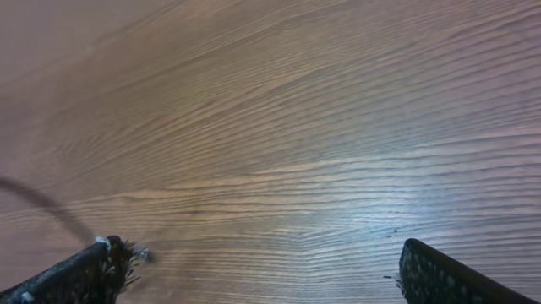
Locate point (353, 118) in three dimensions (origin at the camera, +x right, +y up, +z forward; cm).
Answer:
(9.4, 3.5, 30.0)

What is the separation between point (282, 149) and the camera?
0.324 meters

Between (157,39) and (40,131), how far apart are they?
33.8cm

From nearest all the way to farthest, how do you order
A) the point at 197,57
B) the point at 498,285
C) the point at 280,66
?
the point at 498,285
the point at 280,66
the point at 197,57

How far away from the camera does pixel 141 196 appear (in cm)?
39.5

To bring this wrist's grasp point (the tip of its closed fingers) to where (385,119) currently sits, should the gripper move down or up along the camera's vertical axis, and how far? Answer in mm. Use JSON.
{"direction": "up", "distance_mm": 67}

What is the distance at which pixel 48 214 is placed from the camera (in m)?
0.474

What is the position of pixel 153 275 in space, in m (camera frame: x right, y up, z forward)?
(-0.143, -0.156, 0.340)

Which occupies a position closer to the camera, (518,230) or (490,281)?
(490,281)

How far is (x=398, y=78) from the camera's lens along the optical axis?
0.964 ft

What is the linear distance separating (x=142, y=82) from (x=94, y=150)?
14.8cm

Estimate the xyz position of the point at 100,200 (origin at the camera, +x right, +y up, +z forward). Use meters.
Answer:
(-0.265, -0.079, 0.429)

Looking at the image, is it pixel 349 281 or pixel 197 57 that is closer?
pixel 349 281

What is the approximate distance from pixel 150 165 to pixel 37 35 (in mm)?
484

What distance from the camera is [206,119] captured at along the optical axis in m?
0.391

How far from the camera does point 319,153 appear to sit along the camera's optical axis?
0.994 feet

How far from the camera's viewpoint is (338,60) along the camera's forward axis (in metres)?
0.333

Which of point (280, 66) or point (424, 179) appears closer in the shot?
point (424, 179)

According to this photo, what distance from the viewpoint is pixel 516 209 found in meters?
0.217

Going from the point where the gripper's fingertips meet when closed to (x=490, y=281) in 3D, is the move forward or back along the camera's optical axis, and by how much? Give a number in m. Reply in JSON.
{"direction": "back", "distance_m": 0.029}

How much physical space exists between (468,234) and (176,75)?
1.436 ft

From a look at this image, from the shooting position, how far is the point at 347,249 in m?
0.258

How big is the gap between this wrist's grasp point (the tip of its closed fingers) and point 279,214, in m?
0.207

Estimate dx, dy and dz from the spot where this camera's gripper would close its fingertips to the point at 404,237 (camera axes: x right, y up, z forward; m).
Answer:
(0.122, -0.043, 0.148)

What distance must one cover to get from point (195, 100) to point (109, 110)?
0.669 ft

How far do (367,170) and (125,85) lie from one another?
45.6cm

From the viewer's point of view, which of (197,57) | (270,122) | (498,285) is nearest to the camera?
(498,285)
